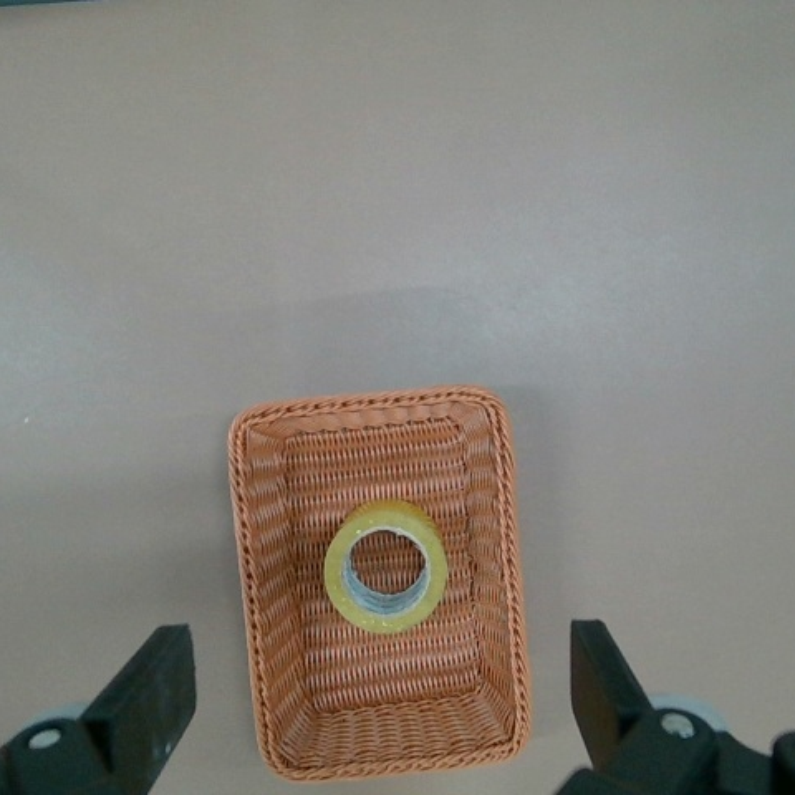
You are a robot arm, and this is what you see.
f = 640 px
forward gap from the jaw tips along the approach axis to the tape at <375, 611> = 397 millimetres
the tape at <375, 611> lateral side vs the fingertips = Left
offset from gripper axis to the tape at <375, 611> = 30 millimetres left, 179 millimetres down
